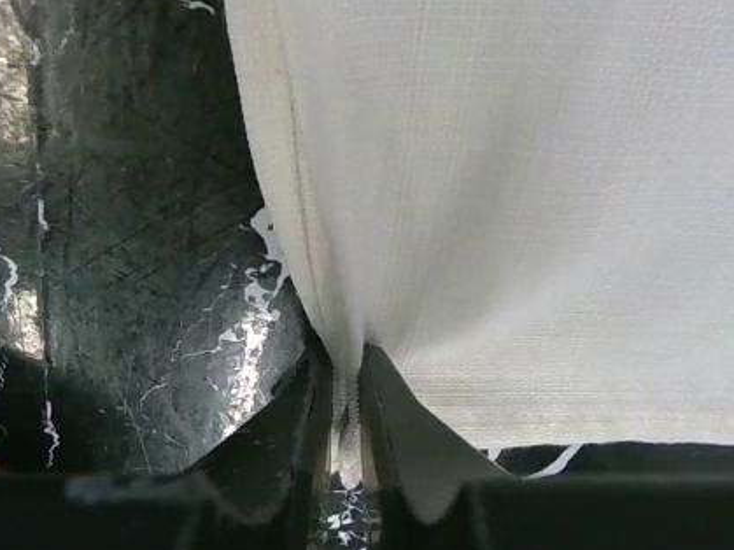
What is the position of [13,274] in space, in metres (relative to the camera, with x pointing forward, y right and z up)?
(0.131, -0.068, 0.000)

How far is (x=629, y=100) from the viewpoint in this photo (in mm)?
115

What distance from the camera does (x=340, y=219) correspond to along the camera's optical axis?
0.123 meters

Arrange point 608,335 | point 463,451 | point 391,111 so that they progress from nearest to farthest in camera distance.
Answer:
1. point 463,451
2. point 391,111
3. point 608,335

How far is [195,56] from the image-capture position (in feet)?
0.352

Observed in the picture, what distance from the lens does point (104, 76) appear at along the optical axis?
10.8 centimetres

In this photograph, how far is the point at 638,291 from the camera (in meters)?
0.139

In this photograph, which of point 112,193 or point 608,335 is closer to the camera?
point 112,193

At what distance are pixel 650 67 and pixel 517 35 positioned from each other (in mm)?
23

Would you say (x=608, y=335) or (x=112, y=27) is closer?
(x=112, y=27)

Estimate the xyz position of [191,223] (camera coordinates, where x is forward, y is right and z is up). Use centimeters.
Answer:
(12.7, -3.3, 1.0)

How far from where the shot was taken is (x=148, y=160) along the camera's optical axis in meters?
0.118

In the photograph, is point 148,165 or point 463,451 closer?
point 463,451

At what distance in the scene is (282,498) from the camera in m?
0.071

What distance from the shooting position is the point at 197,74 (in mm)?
109

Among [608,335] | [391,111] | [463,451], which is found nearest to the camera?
[463,451]

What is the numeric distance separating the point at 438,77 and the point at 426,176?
1.8 centimetres

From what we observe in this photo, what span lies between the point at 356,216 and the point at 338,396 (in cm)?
4.6

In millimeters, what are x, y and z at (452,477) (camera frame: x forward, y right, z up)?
(79, 10, -23)

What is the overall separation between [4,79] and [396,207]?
0.068 meters

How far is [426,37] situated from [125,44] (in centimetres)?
4.7

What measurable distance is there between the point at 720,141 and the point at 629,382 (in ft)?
0.198

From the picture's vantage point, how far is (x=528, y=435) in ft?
0.538
